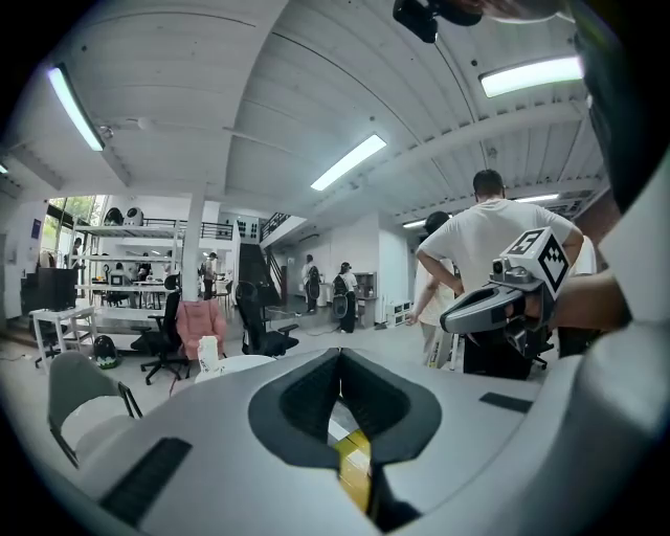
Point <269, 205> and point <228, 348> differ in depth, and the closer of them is point <228, 348>.
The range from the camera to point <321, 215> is 3.7 meters.
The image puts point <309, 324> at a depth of 3.6 meters.
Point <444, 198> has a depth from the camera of 2.8 meters.
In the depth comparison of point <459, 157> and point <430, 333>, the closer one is point <430, 333>.
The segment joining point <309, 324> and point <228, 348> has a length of 1.9 meters.
